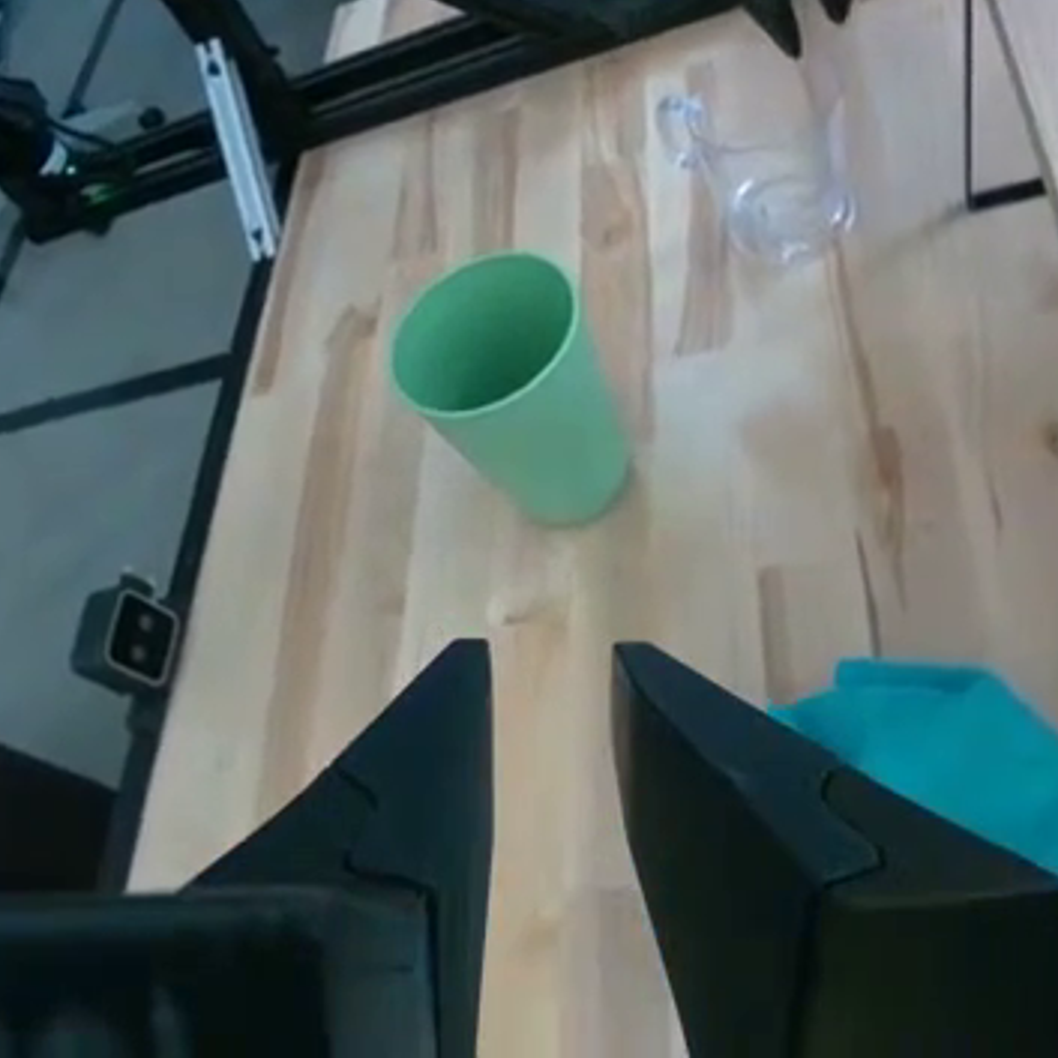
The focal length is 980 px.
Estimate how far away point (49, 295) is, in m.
2.48
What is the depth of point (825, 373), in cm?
47.0
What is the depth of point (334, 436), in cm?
58.4
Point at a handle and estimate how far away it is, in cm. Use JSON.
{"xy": [681, 109], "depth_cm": 60.7}
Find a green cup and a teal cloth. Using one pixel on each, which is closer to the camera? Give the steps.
Green cup: at (496, 358), depth ≈ 46.2 cm
Teal cloth: at (936, 729), depth ≈ 32.3 cm
Compare the depths: 32.3 < 46.2
Closer: teal cloth
